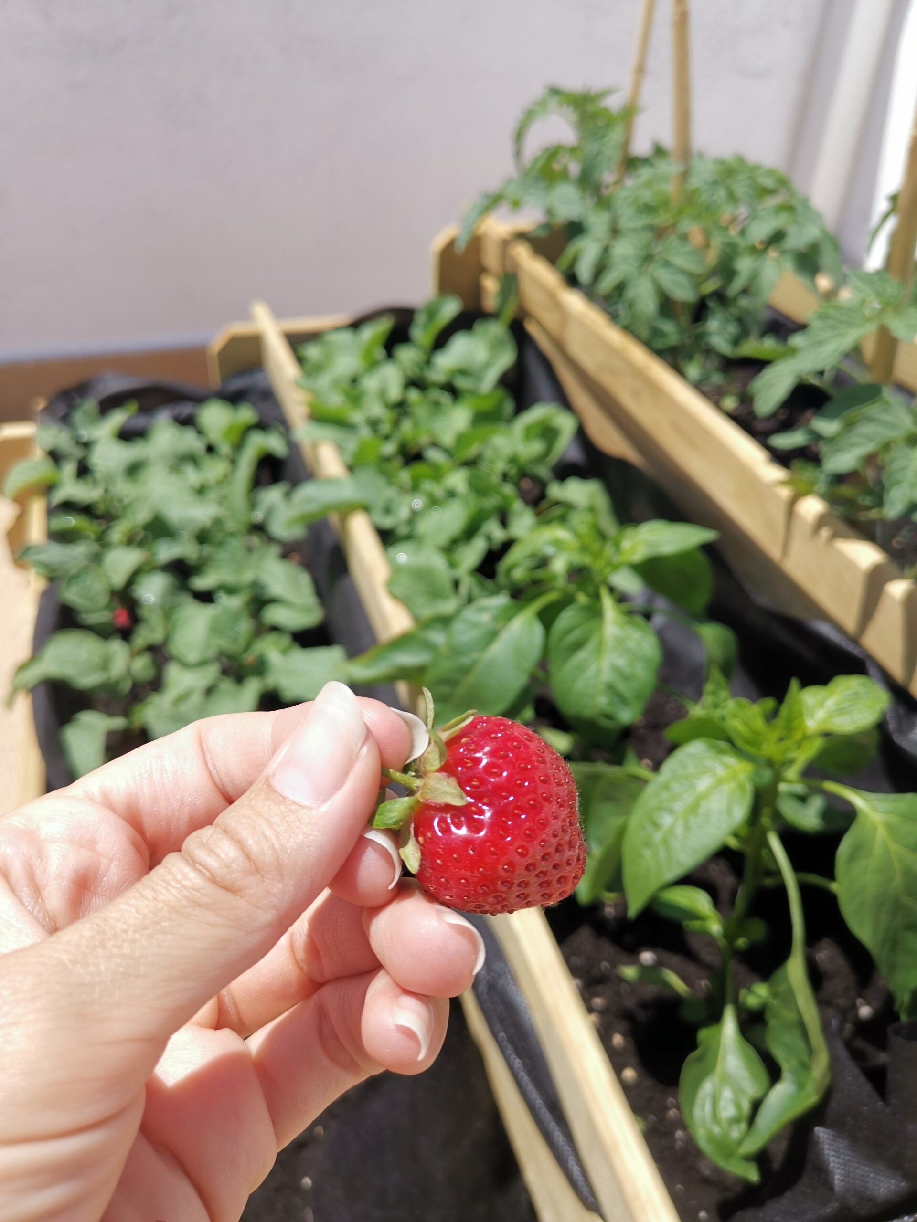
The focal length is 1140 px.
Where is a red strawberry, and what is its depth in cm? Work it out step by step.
Position in the image: (492, 819)
Endpoints: (443, 733), (540, 904)
Apparent size = √((540 − 443)² + (904 − 733)²) = 197 px
Physical size ≈ 3.3 cm
Depth = focal length × physical size / apparent size = 1140 × 3.3 / 197 = 19.1 cm
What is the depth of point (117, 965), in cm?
16.8
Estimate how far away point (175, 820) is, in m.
0.229
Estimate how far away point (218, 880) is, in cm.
17.6
